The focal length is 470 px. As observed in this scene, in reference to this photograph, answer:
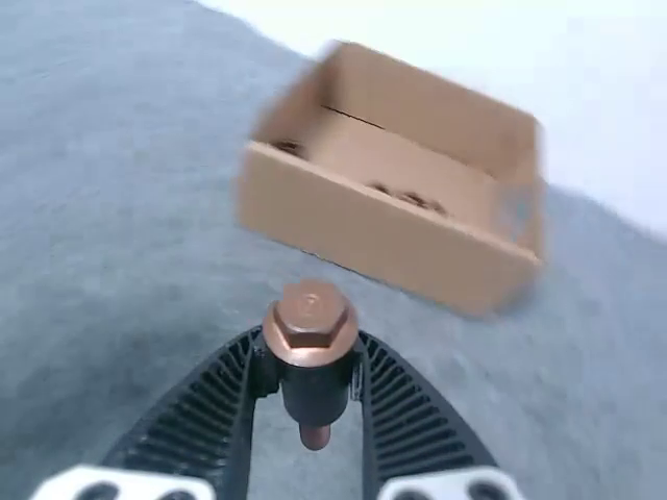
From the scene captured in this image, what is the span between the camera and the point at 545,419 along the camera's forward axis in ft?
0.944

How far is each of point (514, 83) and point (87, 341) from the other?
413 millimetres

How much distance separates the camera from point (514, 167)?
438mm

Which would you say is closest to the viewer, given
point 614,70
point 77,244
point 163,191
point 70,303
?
point 70,303

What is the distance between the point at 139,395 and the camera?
0.233 m

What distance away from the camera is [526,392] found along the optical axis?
11.68 inches

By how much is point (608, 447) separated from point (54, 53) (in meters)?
0.491

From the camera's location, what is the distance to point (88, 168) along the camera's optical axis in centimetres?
31.4

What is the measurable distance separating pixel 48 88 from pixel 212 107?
0.389 ft

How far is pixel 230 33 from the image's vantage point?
484 mm

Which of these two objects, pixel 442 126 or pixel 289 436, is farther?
pixel 442 126

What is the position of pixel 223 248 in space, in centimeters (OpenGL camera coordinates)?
(-7.8, 0.1, -30.4)

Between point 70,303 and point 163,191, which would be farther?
point 163,191

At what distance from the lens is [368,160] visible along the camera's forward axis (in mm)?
409

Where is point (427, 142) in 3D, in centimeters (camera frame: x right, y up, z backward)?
(8.0, 10.4, -45.0)

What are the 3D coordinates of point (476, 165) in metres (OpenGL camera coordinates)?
(0.127, 0.081, -0.449)

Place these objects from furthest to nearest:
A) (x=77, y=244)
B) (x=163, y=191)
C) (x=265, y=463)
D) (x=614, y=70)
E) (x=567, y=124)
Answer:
(x=567, y=124) → (x=614, y=70) → (x=163, y=191) → (x=77, y=244) → (x=265, y=463)

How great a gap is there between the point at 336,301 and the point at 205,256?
0.200 meters

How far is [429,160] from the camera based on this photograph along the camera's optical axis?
437 millimetres

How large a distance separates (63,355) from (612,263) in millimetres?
418

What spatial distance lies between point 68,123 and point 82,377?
196 millimetres

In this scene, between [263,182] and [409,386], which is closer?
[409,386]

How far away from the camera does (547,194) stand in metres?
0.462
